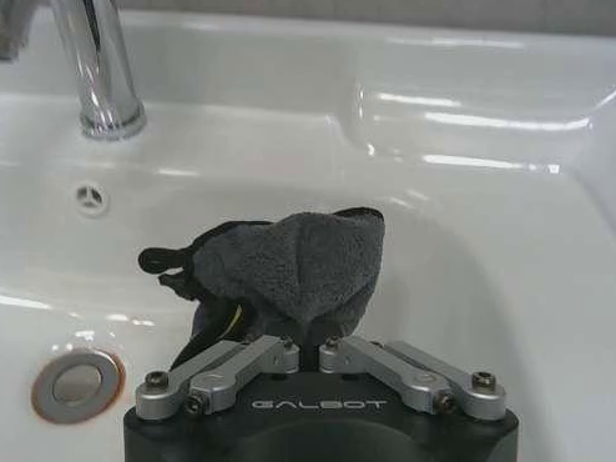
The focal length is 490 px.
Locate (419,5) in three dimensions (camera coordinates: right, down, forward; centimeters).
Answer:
(8.4, -16.9, 36.6)

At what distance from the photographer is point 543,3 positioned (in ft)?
1.180

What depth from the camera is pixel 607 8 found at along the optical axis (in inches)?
14.15

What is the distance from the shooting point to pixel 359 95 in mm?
382

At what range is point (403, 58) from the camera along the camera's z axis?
14.49 inches

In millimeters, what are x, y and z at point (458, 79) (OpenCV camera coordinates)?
(113, -115, 371)

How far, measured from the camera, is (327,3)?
1.206 feet

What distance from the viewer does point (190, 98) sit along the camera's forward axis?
388 millimetres

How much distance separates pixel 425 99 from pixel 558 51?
0.096 m

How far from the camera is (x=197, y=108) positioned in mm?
391

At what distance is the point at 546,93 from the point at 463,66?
0.207 feet

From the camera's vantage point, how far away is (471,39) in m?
0.361

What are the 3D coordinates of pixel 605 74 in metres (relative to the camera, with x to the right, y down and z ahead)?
(0.210, -0.111, 0.353)

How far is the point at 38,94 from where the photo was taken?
0.385 m

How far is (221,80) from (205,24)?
0.043m
